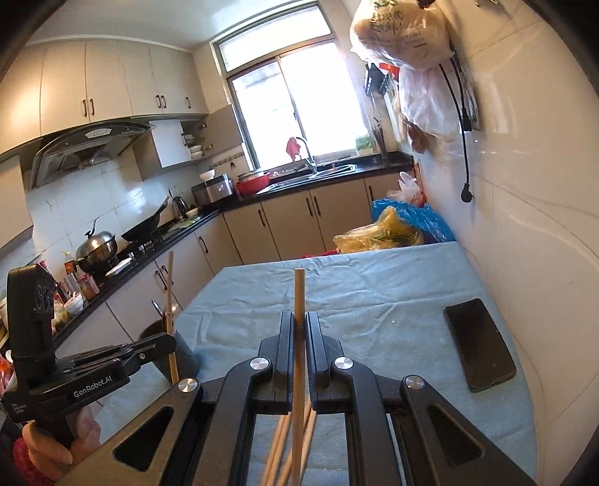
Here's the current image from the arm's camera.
Of the point at x=430, y=117 and the point at x=332, y=93, the one nearer the lens is the point at x=430, y=117.
Of the point at x=169, y=307 and the point at x=220, y=194, the one nearer the lens is the point at x=169, y=307.
Of the point at x=230, y=327 and the point at x=168, y=96, the one nearer the lens is the point at x=230, y=327.
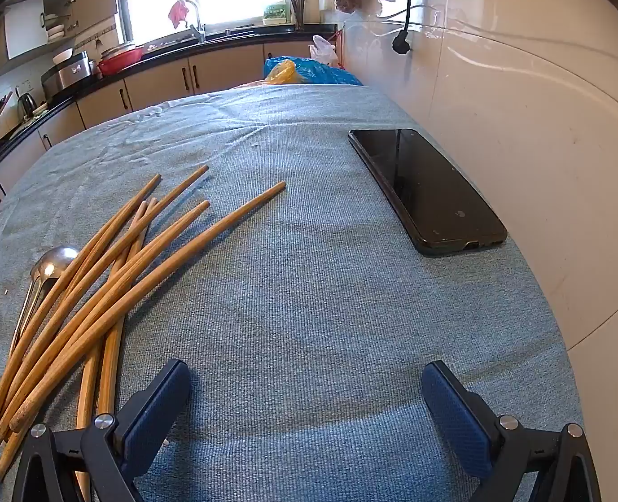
Of the point at x=166, y=396 and the point at x=539, y=307, the one nearer the lens is the point at x=166, y=396.
Of the point at x=392, y=319 and the point at x=410, y=401, the one nearer the lens is the point at x=410, y=401.
Of the point at x=420, y=287 and the point at x=529, y=214, the one nearer the lens is the point at x=420, y=287.
